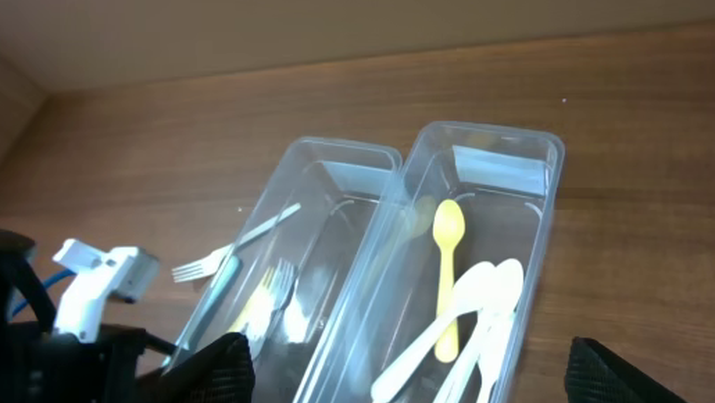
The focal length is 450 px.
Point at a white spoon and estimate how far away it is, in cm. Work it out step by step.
Location: (478, 291)
Opposite edges: (370, 390), (496, 273)
Apparent size = sqrt((496 - 370)^2 + (390 - 273)^2) = 172 px
True size: about 15.5 cm
Distance = focal length * true size / apparent size = 450 * 15.5 / 172 = 40.6 cm
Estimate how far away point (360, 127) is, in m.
0.588
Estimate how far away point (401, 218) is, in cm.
41.6
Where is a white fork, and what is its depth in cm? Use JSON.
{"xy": [204, 267], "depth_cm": 54.2}
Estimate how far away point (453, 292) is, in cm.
42.4
